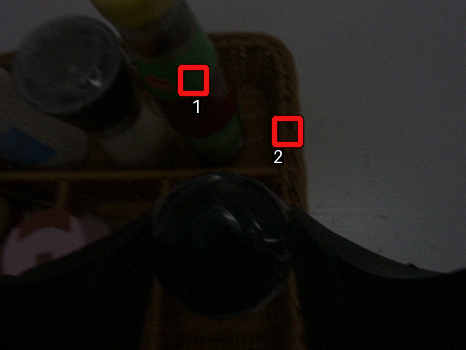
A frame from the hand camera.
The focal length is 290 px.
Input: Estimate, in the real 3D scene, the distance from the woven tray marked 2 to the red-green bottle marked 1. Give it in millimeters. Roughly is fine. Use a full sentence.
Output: The Euclidean distance from the woven tray marked 2 to the red-green bottle marked 1 measures 98 mm.
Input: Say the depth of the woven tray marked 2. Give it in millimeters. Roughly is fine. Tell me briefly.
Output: The depth of the woven tray marked 2 is 219 mm.
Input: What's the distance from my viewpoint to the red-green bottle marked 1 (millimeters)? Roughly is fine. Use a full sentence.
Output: The red-green bottle marked 1 lies at roughly 144 mm from the camera.
